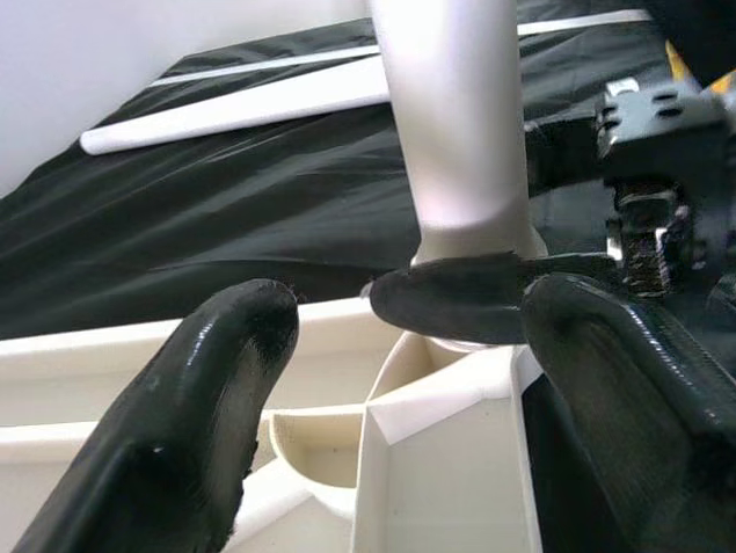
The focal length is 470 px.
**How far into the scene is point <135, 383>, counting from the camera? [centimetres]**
Point <135, 383> sits about 6.4 cm away.

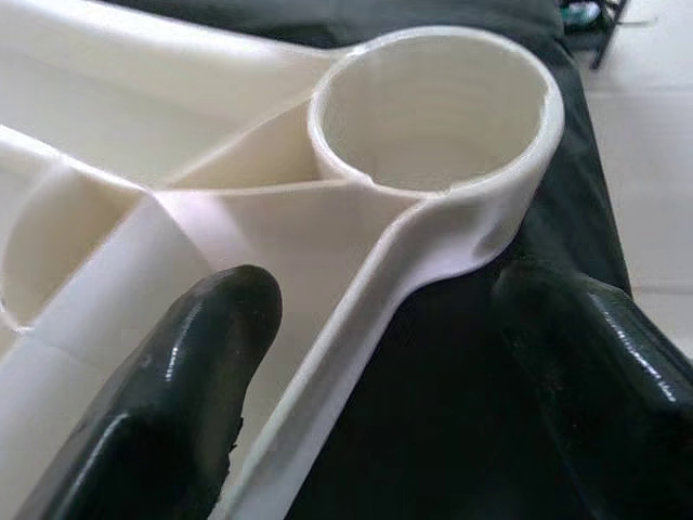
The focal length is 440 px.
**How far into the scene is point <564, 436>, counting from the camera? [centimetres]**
Point <564, 436> sits about 7.0 cm away.

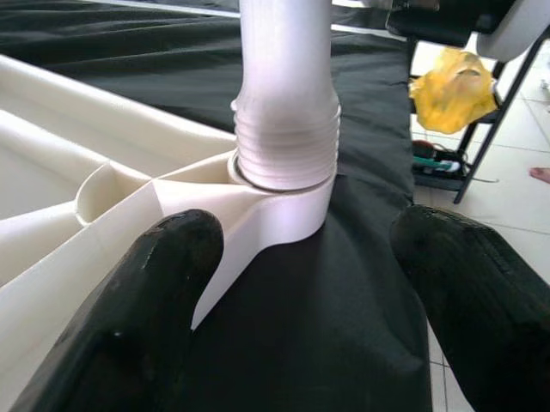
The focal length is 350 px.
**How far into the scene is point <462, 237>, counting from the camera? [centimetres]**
Point <462, 237> sits about 7.3 cm away.

